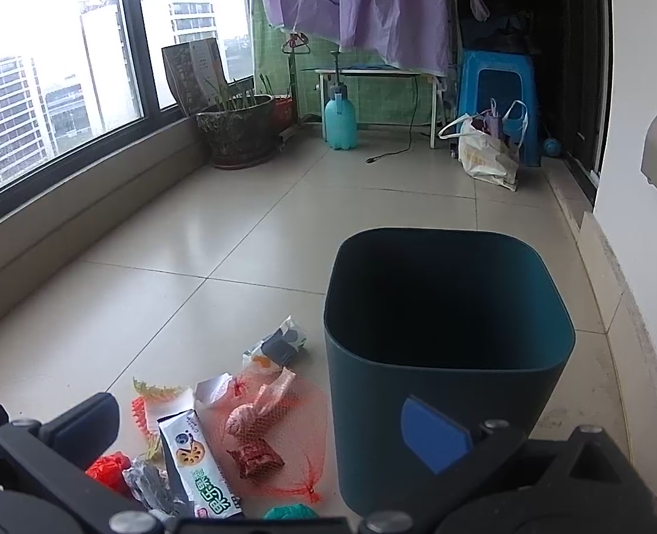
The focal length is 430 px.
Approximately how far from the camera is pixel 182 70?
163.4 cm

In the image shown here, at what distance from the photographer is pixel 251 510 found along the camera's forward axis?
1.605 feet

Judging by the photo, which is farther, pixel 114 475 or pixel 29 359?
pixel 29 359

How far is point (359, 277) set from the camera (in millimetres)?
481

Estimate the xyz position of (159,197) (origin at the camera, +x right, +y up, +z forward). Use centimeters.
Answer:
(-59.1, 25.5, 143.8)

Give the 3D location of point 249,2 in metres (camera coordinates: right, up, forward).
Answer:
(-0.352, 1.379, 1.914)

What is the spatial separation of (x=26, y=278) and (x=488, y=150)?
1.447 metres

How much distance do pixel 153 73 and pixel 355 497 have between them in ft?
5.197

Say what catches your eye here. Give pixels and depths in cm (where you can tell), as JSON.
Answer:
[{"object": "grey-white packet", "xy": [279, 345], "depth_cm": 71.8}, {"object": "red mesh net", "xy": [273, 424]}, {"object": "dark teal bin", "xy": [448, 365]}]

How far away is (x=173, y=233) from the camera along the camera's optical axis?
1.183m

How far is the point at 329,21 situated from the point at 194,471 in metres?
1.639

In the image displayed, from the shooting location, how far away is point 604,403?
0.593m

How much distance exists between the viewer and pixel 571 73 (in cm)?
134.4

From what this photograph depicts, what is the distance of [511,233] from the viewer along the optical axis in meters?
1.101

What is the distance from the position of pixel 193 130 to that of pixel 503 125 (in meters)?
1.196

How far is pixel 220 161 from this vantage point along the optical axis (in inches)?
65.31

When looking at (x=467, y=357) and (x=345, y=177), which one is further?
(x=345, y=177)

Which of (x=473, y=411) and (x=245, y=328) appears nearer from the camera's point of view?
(x=473, y=411)
